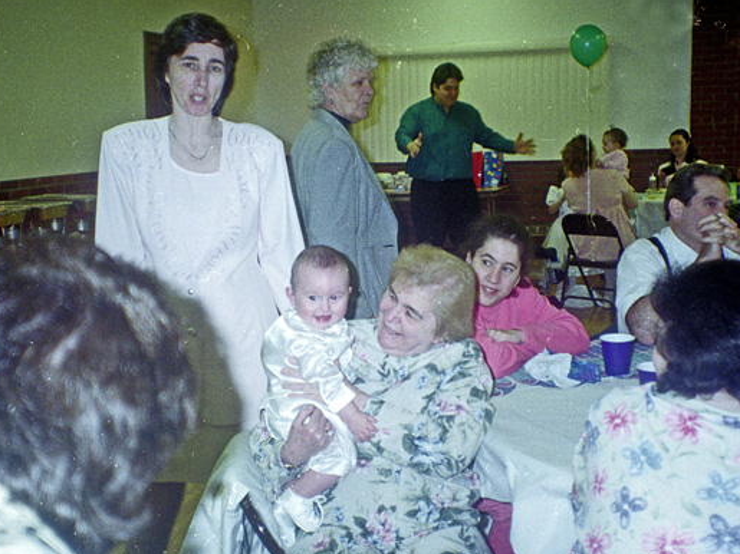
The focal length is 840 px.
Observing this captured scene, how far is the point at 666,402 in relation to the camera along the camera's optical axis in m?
1.38

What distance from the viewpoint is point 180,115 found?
2.38 m

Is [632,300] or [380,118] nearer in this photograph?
[632,300]

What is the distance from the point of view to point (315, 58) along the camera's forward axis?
109 inches

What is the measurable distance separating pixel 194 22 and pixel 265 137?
0.36 m

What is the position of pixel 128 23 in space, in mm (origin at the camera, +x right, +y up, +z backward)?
(-2115, 2226, -7456)

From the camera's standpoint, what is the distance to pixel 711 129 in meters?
8.90

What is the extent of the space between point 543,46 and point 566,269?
13.2ft

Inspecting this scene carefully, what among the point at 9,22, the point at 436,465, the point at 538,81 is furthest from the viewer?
the point at 538,81

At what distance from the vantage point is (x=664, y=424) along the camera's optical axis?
4.44 ft

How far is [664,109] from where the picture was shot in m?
9.10

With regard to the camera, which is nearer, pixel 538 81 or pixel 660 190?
pixel 660 190

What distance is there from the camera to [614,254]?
614cm

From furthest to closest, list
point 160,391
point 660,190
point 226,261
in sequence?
point 660,190
point 226,261
point 160,391

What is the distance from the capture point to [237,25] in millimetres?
10250

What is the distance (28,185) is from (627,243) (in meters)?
4.74

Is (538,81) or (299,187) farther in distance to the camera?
(538,81)

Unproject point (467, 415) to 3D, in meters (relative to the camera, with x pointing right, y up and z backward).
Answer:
(0.22, -0.32, -1.91)

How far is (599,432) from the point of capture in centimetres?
143

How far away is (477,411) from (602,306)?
5236 millimetres

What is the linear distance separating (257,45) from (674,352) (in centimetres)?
1003

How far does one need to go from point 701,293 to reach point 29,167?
625 cm

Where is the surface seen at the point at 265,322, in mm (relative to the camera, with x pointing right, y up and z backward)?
(-309, -134, -2483)
